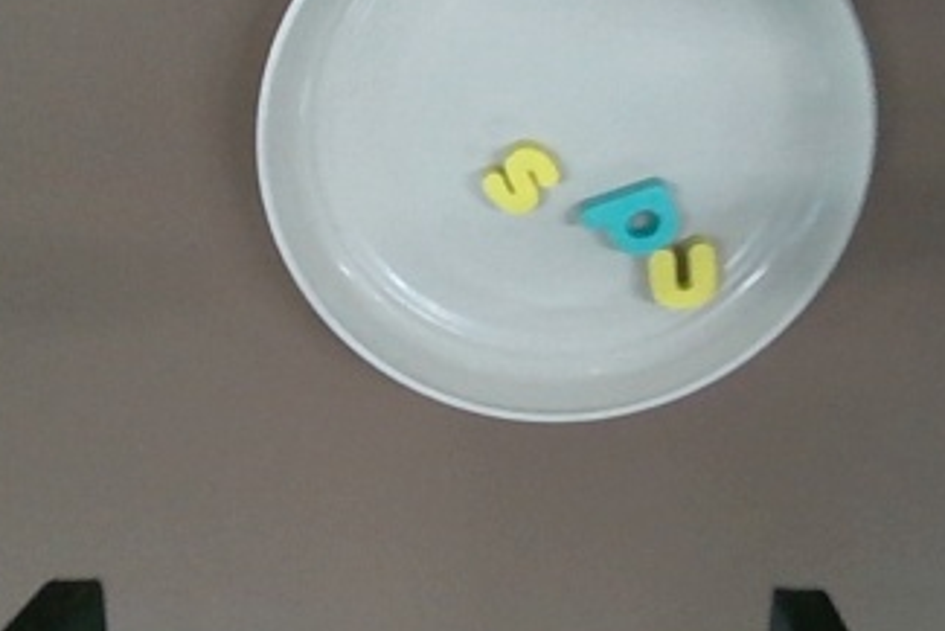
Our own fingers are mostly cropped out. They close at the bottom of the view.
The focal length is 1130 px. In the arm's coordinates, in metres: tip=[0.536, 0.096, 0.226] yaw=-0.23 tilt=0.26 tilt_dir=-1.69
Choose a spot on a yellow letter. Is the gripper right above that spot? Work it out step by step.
Yellow letter: pixel (524, 175)
Spot straight below the gripper: (460, 132)
Offset right in the picture ~ 0.022 m
Offset up in the picture ~ -0.014 m
Picture right, in the arm's axes = (cos(yaw), sin(yaw)) = (cos(-0.23), sin(-0.23)) = (0.974, -0.228)
Picture up, in the arm's axes = (-sin(yaw), cos(yaw)) = (0.228, 0.974)
Move = offset right * picture right + offset up * picture up = 0.022 * (0.974, -0.228) + (-0.014) * (0.228, 0.974) = (0.018, -0.019) m
New position = tip + move = (0.536, 0.096) + (0.018, -0.019) = (0.554, 0.077) m
Distance to move = sqrt(0.018**2 + (-0.019)**2) = 0.026 m
Lined up (within 0.02 m)? 0.026 >= 0.02, so no
